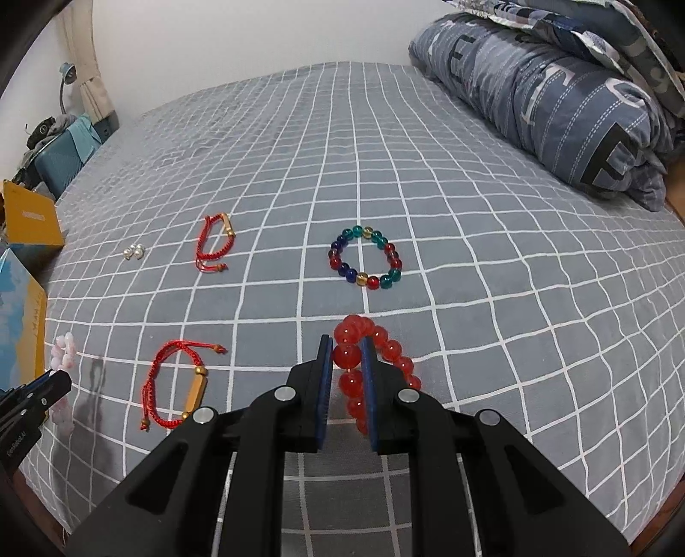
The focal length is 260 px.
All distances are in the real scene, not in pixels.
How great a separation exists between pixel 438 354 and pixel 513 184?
0.917 feet

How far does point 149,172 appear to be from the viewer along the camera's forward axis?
1.427 feet

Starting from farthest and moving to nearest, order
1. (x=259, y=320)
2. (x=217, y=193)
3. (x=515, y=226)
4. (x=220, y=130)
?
(x=220, y=130) > (x=217, y=193) > (x=515, y=226) > (x=259, y=320)

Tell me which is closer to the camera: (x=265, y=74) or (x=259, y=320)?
(x=259, y=320)

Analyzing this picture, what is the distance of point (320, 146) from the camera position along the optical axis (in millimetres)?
406

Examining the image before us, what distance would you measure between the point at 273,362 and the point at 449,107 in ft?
2.365

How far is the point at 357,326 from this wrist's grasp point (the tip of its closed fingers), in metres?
0.013

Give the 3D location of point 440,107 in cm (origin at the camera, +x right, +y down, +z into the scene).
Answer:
(23.8, -44.8, 55.5)

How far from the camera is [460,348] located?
166mm

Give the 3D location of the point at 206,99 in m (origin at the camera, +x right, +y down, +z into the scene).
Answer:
(-0.529, -0.664, 0.702)

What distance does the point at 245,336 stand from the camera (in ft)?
0.586

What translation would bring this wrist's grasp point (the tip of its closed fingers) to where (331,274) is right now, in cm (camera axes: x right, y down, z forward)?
(-1.6, -4.0, 8.3)

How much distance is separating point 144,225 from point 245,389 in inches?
11.97

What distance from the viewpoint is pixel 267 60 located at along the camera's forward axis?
2.389 feet

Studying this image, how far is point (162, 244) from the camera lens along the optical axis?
0.253 metres

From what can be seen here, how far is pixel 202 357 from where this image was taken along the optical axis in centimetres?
16.6

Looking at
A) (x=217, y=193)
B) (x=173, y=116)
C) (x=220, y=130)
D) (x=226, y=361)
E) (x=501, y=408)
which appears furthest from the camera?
(x=173, y=116)

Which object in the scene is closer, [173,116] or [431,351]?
[431,351]

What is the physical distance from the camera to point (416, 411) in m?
0.066

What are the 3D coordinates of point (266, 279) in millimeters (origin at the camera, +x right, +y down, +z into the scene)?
(-68, 0, 211)

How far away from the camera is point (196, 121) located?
0.618 metres

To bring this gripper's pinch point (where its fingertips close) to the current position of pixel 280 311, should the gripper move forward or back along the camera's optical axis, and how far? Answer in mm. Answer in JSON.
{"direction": "forward", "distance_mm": 62}

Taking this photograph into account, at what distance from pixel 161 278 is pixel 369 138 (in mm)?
388

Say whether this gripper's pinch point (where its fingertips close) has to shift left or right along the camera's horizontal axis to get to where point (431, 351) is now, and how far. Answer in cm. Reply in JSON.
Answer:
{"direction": "right", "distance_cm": 5.4}

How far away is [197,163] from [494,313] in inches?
20.90

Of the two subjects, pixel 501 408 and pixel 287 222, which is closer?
pixel 501 408

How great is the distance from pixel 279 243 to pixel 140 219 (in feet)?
0.894
